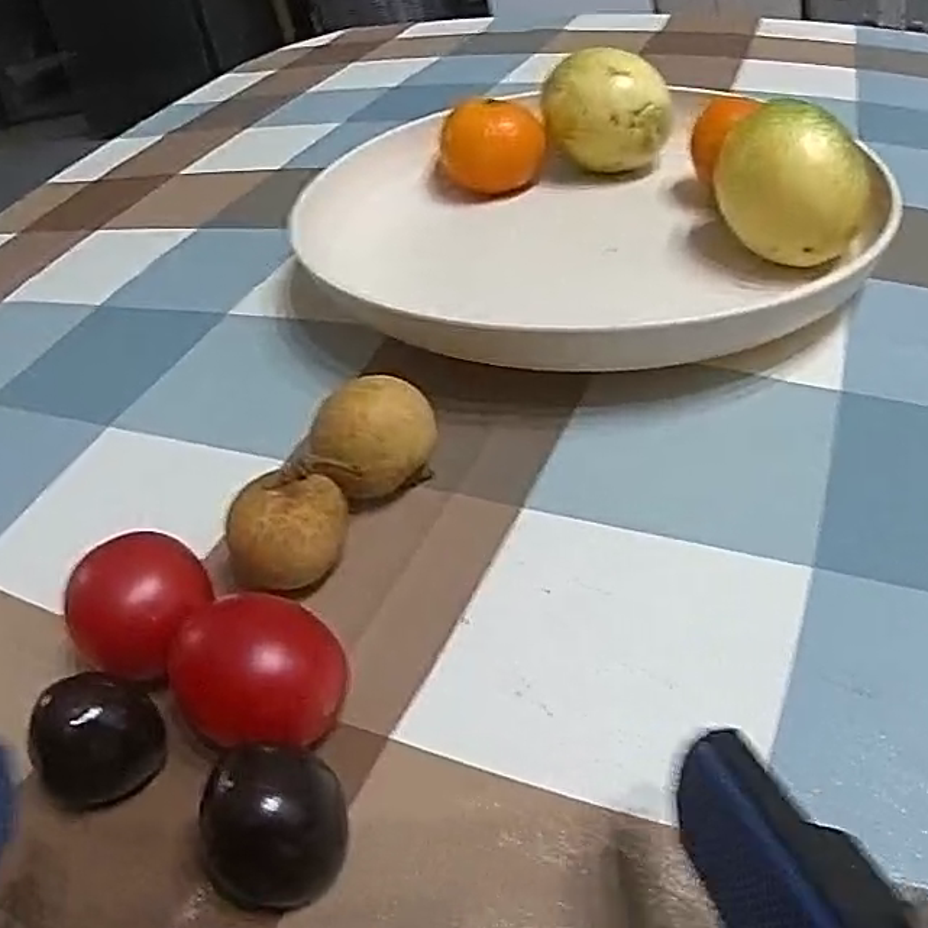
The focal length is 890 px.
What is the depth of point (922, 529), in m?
0.171
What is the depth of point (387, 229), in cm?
32.3
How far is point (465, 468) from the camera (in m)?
0.222
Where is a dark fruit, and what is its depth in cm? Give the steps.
Location: (272, 815)
Edges: (200, 828), (348, 828)
Size in pixels = 348 − 200 = 148 px
Real size ≈ 2.4 cm
Distance from the camera = focal length × real size / size in pixels = 890 × 2.4 / 148 = 14.4 cm
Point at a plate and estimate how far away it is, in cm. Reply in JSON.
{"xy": [578, 272], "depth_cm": 27.9}
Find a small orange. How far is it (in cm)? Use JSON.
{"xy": [490, 142], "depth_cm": 31.9}
